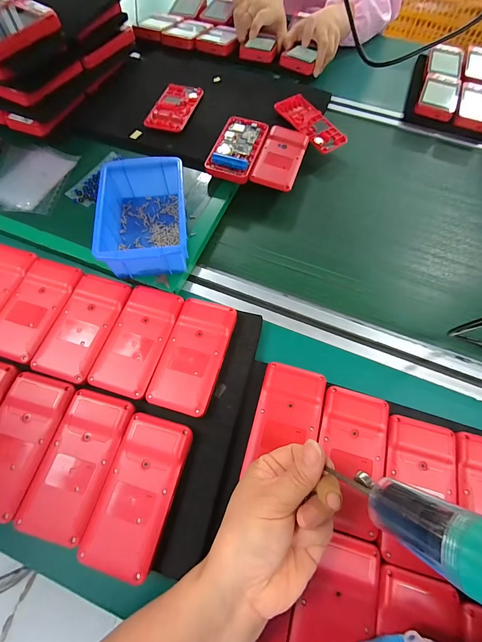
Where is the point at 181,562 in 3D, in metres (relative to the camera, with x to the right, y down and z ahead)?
(-0.050, 0.200, 0.240)

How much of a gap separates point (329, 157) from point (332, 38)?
262 mm

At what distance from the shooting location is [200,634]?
17.9 cm

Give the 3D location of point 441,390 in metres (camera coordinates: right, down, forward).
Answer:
(0.222, 0.077, 0.322)

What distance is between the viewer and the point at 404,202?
46.2 cm

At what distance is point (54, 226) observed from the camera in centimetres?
38.4

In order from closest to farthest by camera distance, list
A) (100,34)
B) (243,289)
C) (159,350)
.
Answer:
1. (159,350)
2. (243,289)
3. (100,34)

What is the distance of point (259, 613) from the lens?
17.9 centimetres

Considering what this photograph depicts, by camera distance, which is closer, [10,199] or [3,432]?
[3,432]

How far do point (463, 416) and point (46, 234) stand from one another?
0.54 meters

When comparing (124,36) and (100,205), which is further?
(124,36)

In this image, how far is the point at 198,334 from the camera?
309mm

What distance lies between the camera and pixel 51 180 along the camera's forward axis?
0.42 metres

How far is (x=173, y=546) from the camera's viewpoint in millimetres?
247

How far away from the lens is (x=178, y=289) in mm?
355

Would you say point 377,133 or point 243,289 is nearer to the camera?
point 243,289

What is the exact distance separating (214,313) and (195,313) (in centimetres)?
2.1

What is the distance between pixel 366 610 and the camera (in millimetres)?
226

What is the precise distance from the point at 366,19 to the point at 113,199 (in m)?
0.66

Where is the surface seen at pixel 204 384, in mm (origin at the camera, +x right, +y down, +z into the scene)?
(-37, 63, 288)

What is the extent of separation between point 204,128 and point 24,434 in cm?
46.4

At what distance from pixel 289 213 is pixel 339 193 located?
10.5 centimetres

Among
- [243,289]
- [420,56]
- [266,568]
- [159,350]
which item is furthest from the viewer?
[420,56]
